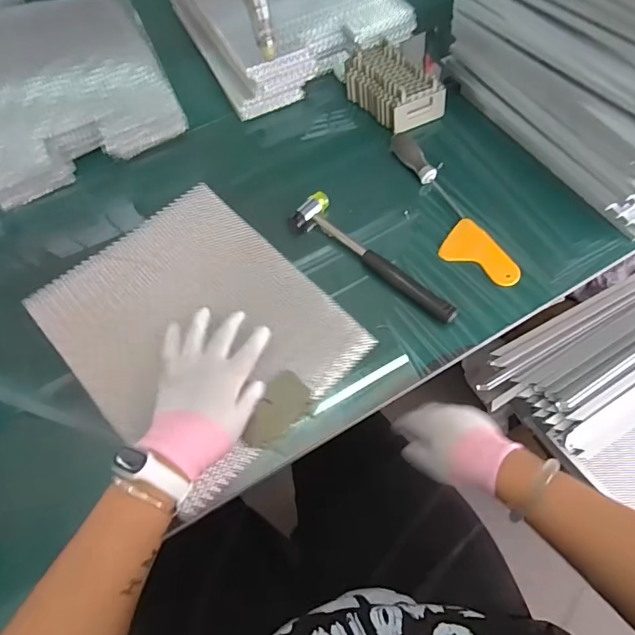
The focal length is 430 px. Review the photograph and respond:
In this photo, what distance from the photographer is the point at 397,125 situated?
0.635 meters

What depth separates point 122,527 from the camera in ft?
1.138

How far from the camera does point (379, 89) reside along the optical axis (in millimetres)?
627

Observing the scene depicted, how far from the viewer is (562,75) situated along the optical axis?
0.509m

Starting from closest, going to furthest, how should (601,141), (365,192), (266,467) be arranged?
(266,467)
(601,141)
(365,192)

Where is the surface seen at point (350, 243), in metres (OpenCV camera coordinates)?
(0.042, -0.094, 0.552)

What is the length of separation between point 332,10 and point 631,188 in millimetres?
500

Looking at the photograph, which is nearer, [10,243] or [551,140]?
[551,140]

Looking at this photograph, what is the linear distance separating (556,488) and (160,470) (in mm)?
369

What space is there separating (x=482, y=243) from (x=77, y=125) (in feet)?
1.814

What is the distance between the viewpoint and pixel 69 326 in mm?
516

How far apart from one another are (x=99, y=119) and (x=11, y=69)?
0.154 metres

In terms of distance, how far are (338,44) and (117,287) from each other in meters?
0.497

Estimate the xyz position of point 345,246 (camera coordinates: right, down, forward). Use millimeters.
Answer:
(36, -91, 559)

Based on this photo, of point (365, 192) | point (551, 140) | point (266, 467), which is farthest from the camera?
point (365, 192)

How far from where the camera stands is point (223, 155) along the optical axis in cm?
72.4

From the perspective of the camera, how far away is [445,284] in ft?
3.149

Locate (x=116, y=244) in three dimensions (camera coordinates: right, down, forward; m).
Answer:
(-0.259, -0.094, 0.560)

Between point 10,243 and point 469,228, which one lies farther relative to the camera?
point 10,243

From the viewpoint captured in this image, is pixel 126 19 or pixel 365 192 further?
pixel 365 192

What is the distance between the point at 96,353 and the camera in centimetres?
50.5

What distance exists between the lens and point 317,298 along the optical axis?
1.757 feet

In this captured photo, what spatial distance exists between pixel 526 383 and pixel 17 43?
878mm
